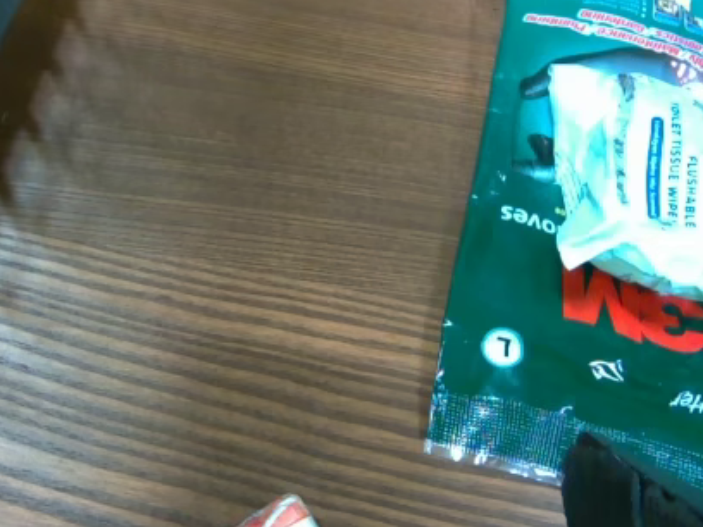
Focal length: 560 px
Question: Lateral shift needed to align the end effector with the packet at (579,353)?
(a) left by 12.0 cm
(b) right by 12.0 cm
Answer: (b)

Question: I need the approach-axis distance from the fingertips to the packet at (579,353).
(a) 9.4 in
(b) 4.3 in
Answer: (b)

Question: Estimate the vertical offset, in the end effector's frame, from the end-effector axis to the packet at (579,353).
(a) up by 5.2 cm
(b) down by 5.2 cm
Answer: (b)

